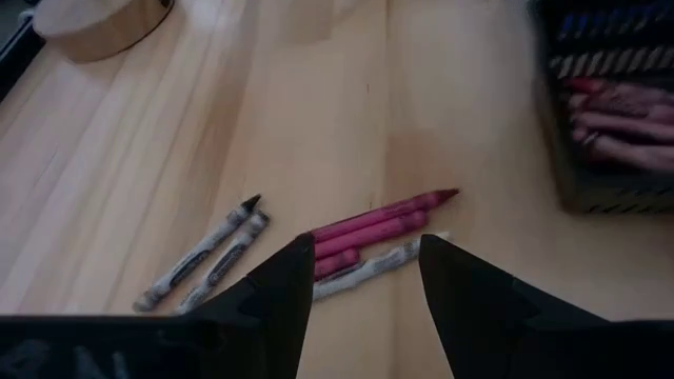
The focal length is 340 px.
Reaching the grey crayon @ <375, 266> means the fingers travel 0.8 centimeters to the right, 3.7 centimeters down and 5.0 centimeters forward.
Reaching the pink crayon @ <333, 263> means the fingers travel 1.3 centimeters to the left, 3.9 centimeters down and 5.6 centimeters forward.
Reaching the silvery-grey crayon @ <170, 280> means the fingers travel 10.8 centimeters to the left, 5.9 centimeters down and 6.9 centimeters forward.
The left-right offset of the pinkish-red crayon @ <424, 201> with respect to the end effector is 3.5 centimeters to the right.
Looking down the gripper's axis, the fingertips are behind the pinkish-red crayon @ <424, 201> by 7.2 centimeters.
